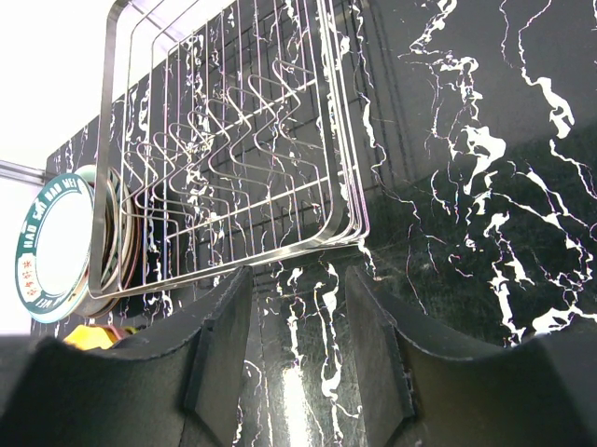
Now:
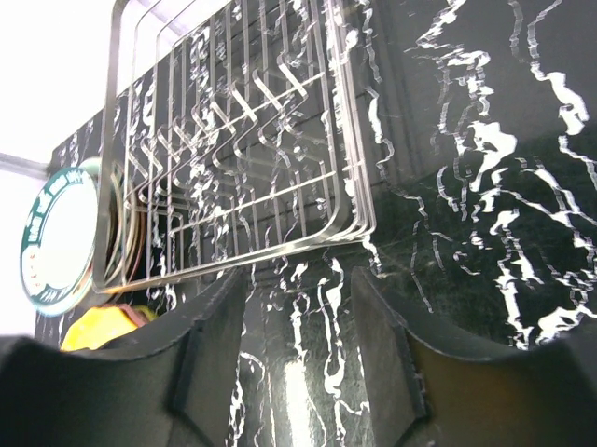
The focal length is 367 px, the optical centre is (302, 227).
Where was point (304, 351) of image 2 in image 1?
[301, 355]
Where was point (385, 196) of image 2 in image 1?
[380, 200]
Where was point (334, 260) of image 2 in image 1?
[330, 264]
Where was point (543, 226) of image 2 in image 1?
[535, 228]
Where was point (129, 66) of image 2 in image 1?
[124, 73]
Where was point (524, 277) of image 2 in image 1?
[517, 279]
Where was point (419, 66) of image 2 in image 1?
[412, 71]
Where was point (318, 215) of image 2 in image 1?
[314, 219]
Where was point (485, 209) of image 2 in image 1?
[478, 212]
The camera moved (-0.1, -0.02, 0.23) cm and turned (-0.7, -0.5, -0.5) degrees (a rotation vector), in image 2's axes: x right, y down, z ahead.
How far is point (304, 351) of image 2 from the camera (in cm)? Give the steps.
Same point in image 1: (301, 355)
Lens distortion: small
With the camera's turn undone = (301, 355) rotated by (0.7, 0.5, 0.5) degrees = (303, 350)
Parallax in x = 303 - 304 = -1 px, too small to triangulate
Estimated depth: about 35.0 cm
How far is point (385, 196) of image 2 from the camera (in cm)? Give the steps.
Same point in image 1: (380, 200)
Lens distortion: small
With the camera's turn undone = (380, 200) rotated by (0.7, 0.5, 0.5) degrees = (384, 196)
Parallax in x = 384 - 385 = -1 px, too small to triangulate
Estimated depth: about 33.1 cm
